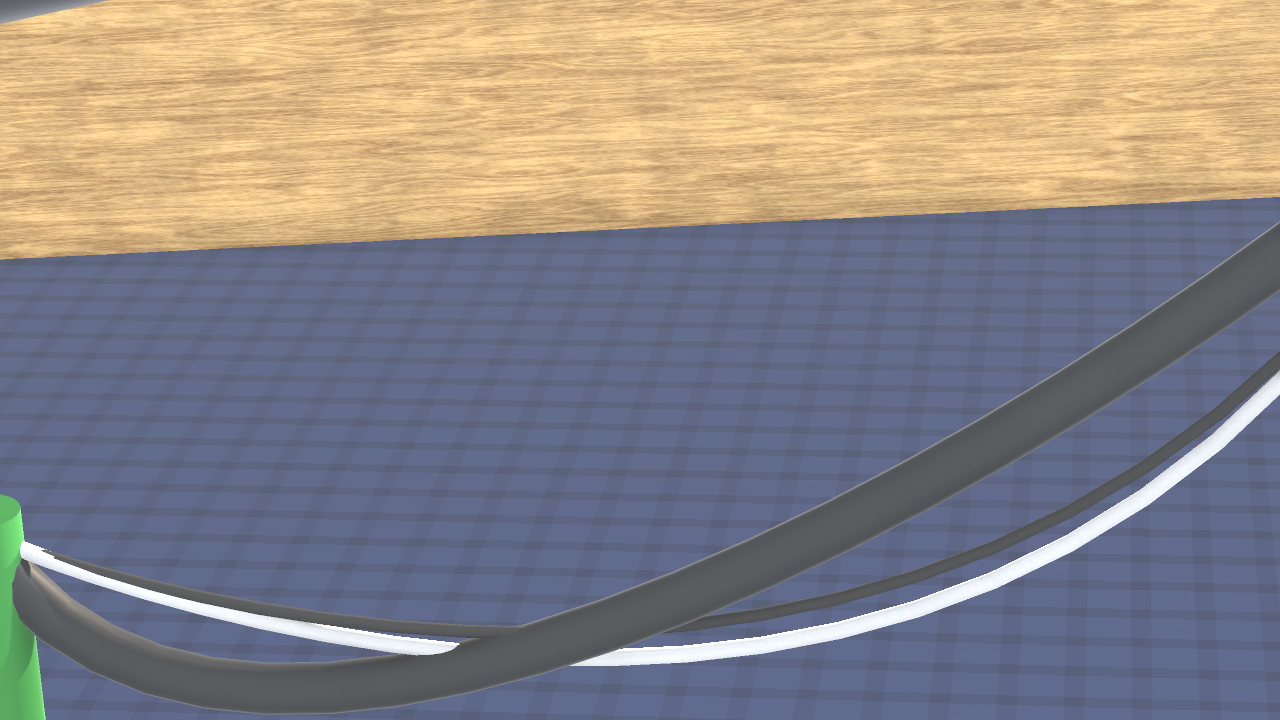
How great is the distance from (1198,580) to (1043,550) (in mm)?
2265

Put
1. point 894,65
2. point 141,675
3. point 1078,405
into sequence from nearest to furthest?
1. point 1078,405
2. point 141,675
3. point 894,65

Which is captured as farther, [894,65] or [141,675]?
[894,65]

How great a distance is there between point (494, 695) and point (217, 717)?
233 millimetres

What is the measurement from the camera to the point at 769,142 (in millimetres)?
3867

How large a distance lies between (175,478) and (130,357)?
33.5cm

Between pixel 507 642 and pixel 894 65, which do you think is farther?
pixel 894 65

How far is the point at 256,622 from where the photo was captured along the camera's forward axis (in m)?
0.795

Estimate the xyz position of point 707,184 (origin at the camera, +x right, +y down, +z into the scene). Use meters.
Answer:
(0.078, -0.203, 3.883)

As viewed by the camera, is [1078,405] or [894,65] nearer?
[1078,405]

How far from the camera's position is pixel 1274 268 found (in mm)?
732

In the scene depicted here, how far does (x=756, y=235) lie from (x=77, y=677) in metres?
1.217

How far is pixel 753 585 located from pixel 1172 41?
10.327 feet

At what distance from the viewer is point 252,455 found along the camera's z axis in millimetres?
3331

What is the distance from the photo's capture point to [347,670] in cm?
79.6

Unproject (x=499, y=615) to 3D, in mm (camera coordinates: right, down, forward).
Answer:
(-125, 226, 2981)

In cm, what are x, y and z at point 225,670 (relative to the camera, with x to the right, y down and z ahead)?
(-9.9, 7.4, 79.9)

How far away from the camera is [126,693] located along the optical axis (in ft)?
9.416

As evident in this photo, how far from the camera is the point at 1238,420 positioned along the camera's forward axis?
75.0cm

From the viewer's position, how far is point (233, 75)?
3.813 m

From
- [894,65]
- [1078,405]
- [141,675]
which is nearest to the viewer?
[1078,405]

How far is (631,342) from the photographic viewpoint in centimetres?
357.1

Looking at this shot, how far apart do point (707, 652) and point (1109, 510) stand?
0.327ft
